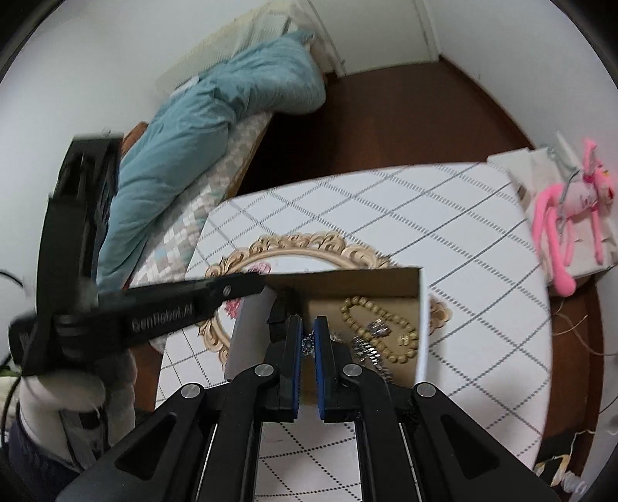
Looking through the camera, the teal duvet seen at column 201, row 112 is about 48 centimetres away.
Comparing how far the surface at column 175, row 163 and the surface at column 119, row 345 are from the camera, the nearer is the surface at column 119, row 345.
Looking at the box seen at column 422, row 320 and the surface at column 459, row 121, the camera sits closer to the box seen at column 422, row 320.
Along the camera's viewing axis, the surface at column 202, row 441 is 5 centimetres out.
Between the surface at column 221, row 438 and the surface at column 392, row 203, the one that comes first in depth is the surface at column 221, row 438.
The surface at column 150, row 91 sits 156 centimetres from the camera.
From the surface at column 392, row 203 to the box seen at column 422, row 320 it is 19 centimetres.
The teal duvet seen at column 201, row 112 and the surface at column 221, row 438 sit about 66 centimetres from each other.
